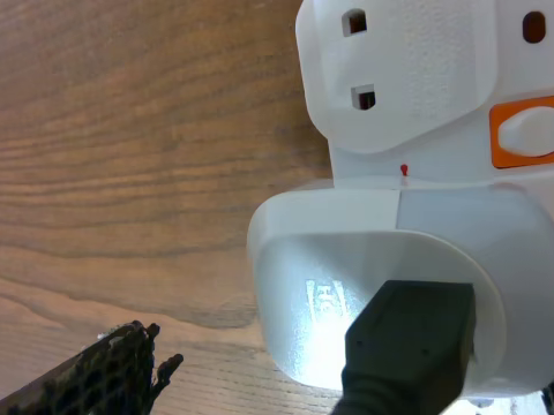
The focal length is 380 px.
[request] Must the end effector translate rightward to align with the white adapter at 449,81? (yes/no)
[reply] yes
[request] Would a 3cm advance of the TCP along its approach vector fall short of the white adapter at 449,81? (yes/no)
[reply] no
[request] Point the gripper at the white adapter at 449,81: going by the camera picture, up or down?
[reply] up
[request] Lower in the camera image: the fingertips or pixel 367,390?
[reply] pixel 367,390
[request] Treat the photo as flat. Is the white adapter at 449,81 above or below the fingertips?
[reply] above
